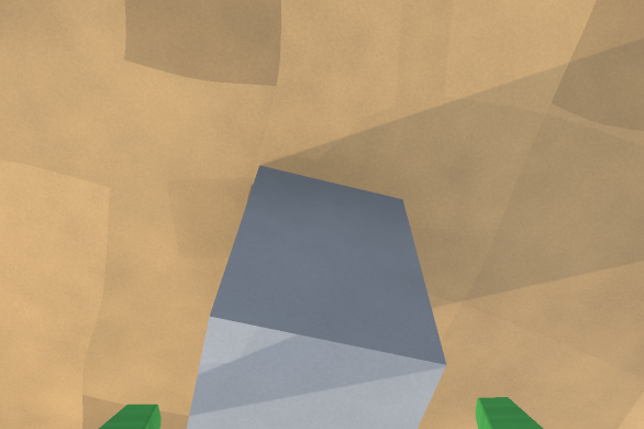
Input: Are my finger tips less than 1cm off from the block near 318,321? Yes or no?
Output: no
Input: How far apart sideways are the gripper tips and the spot at 433,294, and in what direction? [cm] No need to be exact.
Output: 4cm to the right
Input: Is the spot at 142,3 within a radius of 6.3cm around the gripper fingertips? Yes or no?
Output: no
Input: Operator question: is the spot at 24,333 to the gripper's left in this view? Yes or no?
Output: yes
